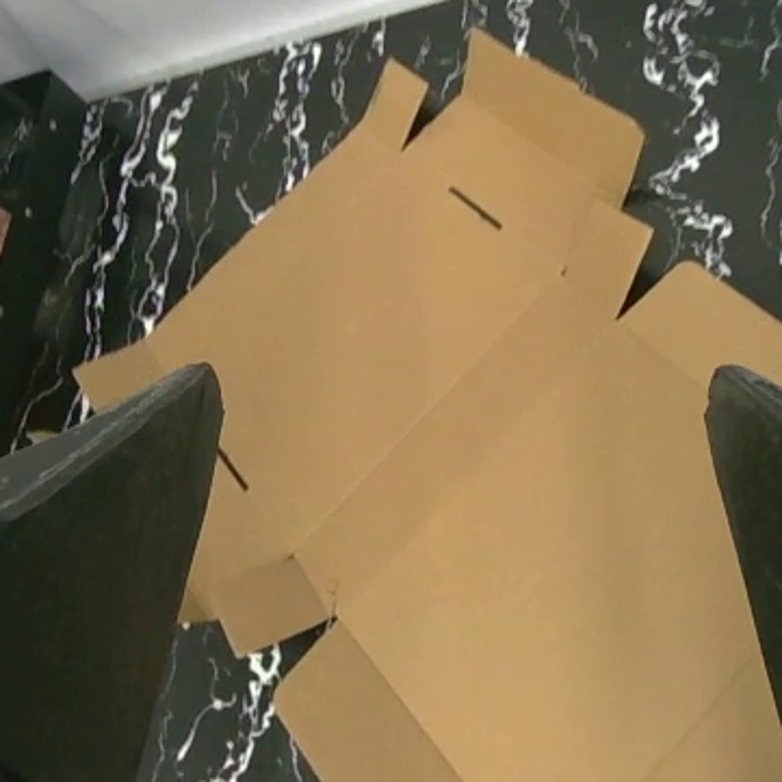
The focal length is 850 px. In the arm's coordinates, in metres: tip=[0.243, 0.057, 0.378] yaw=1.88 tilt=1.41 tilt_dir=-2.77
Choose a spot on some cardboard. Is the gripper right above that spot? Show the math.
Cardboard: at (468, 479)
Going straight down, the gripper lands at: (719, 635)
Offset right in the image ≈ -0.139 m
Offset up in the image ≈ 0.098 m
Image right, in the arm's axes = (cos(yaw), sin(yaw)) = (cos(1.88), sin(1.88)) = (-0.304, 0.953)
Image up, in the arm's axes = (-sin(yaw), cos(yaw)) = (-0.953, -0.304)
Move = offset right * image right + offset up * image up = -0.139 * (-0.304, 0.953) + 0.098 * (-0.953, -0.304) = (-0.051, -0.162) m
Target = tip + move = (0.243, 0.057) + (-0.051, -0.162) = (0.192, -0.105) m
Length of the move = sqrt((-0.051)^2 + (-0.162)^2) = 0.170 m
Lined up (within 0.02 m)? 0.170 >= 0.02, so no
